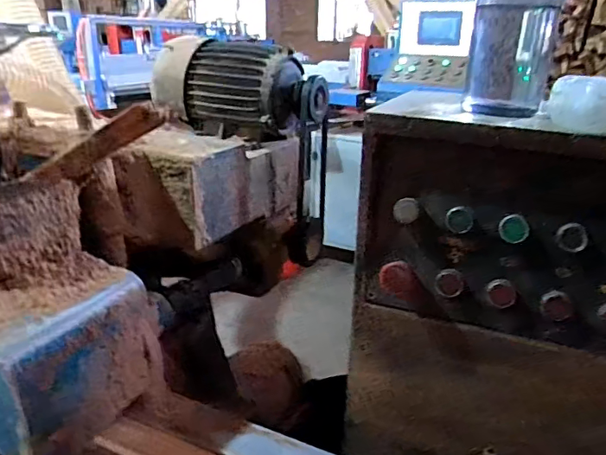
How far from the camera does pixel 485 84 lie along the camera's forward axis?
517 mm

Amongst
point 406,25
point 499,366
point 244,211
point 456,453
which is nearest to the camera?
point 499,366

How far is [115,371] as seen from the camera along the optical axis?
2.009 feet

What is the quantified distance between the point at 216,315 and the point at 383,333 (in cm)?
182.2

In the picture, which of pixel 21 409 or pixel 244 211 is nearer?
pixel 21 409

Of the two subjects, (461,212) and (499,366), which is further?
(499,366)

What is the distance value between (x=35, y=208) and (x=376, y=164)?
1.279 ft

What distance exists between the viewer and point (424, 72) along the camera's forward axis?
90.34 inches

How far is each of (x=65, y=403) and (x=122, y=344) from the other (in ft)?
0.30

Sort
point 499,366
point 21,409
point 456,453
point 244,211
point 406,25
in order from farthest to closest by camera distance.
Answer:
1. point 406,25
2. point 244,211
3. point 456,453
4. point 499,366
5. point 21,409

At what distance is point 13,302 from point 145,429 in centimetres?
24.4

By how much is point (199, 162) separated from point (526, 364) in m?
0.49

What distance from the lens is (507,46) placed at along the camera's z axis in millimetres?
482

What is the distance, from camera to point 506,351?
568 millimetres

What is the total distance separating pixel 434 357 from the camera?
1.938ft

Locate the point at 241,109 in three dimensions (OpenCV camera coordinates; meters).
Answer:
(-0.105, -0.203, 0.874)

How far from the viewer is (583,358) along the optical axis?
53.8cm

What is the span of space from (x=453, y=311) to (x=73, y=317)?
0.41m

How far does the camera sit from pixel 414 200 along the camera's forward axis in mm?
541

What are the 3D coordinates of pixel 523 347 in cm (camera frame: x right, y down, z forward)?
(24.8, 13.4, 55.8)

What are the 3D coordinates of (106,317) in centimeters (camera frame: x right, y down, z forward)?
(-21.8, 10.0, 56.9)

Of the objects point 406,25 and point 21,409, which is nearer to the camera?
point 21,409

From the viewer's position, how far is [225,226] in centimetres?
79.8
